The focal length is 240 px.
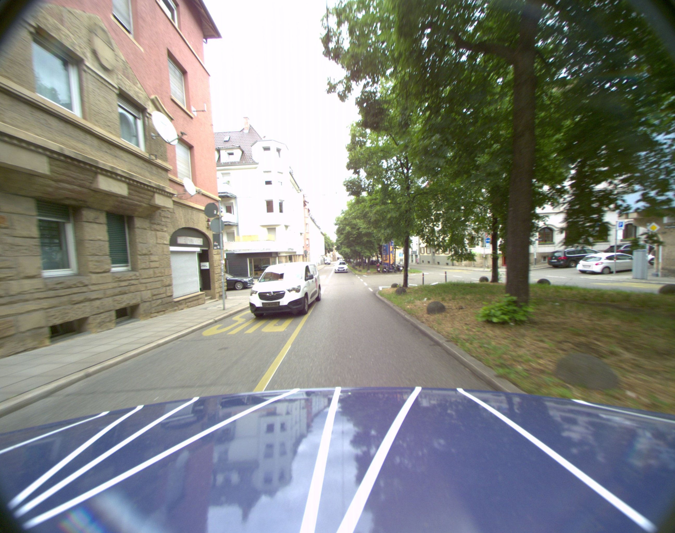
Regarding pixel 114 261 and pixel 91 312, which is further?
pixel 114 261

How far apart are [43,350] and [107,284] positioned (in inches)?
77.1

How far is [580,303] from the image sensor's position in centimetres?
663

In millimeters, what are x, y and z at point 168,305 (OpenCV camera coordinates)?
(-6285, 1328, 8724)

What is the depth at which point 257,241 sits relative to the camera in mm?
25750

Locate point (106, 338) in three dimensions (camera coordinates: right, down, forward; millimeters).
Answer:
(-6040, 1799, 6164)

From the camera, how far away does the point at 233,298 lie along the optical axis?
15.3m

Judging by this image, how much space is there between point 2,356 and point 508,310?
31.4 ft

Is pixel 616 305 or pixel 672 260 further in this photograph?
pixel 672 260

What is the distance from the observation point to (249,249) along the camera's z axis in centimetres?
2585

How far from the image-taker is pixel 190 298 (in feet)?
33.2

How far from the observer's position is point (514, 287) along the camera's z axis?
4.55 metres

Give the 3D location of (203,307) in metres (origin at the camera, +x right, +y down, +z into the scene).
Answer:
(-6.16, 1.76, 10.81)

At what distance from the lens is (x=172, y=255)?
9.44 metres

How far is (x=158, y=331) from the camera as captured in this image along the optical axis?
6.75 metres

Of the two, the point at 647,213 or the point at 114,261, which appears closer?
the point at 647,213

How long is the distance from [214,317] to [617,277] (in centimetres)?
2393

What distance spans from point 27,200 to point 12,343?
2.86 meters

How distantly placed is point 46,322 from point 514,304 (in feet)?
31.9

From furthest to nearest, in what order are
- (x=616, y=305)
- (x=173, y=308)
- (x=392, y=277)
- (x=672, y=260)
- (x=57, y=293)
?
(x=392, y=277)
(x=672, y=260)
(x=173, y=308)
(x=616, y=305)
(x=57, y=293)

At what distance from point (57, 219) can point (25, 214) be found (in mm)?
836

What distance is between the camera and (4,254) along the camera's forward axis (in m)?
4.53

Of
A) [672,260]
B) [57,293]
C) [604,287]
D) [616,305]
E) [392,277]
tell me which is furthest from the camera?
[392,277]
